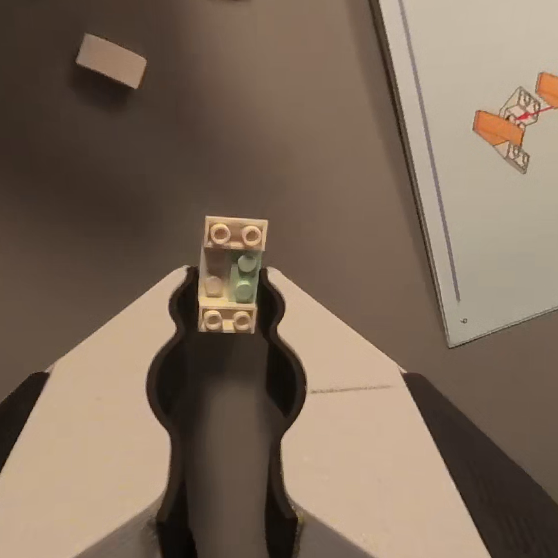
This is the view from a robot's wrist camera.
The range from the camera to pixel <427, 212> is 0.168 m.
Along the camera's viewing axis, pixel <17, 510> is 0.065 m out.
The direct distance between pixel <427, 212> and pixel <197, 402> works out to 0.093 m.
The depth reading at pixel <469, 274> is 0.175 m.
